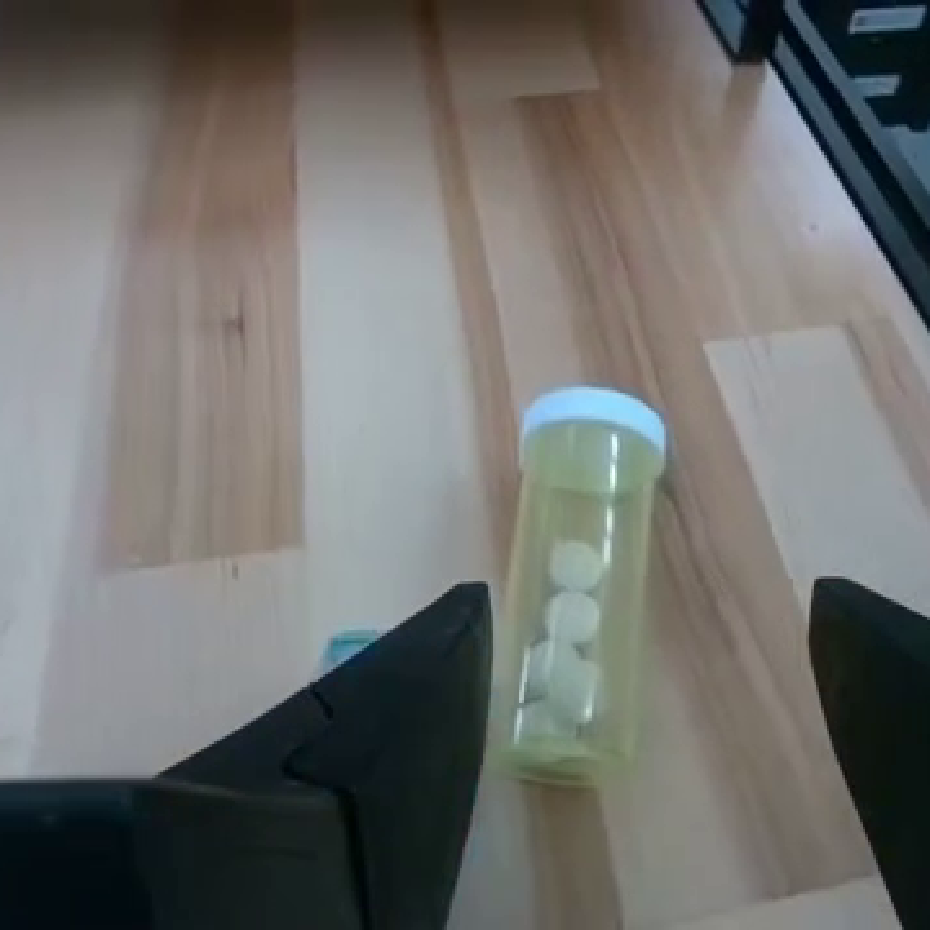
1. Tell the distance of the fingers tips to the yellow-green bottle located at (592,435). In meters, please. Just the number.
0.044
